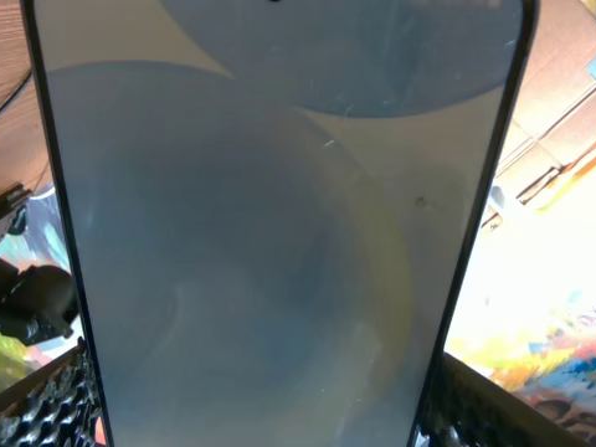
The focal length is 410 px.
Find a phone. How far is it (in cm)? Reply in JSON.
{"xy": [276, 224], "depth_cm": 7.6}
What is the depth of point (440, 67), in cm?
6.4
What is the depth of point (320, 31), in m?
0.063
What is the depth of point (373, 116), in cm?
6.8
